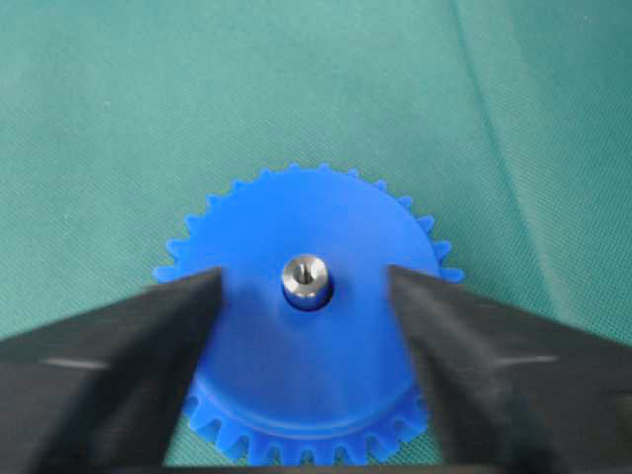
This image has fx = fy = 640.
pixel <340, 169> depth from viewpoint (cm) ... 21.5
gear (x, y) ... <311, 315>
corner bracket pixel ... Not visible
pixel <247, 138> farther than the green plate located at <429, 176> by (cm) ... No green plate in view
